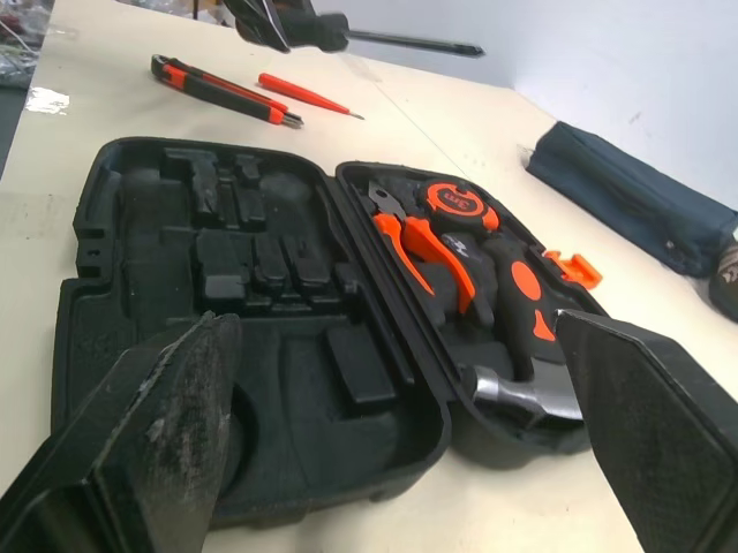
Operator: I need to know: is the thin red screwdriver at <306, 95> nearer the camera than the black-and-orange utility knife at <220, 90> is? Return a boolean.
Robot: false
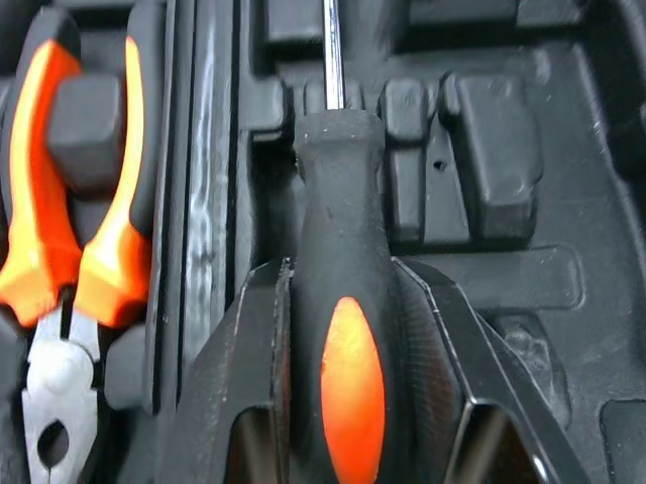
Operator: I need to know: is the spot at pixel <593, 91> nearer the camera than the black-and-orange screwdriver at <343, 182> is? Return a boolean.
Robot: false
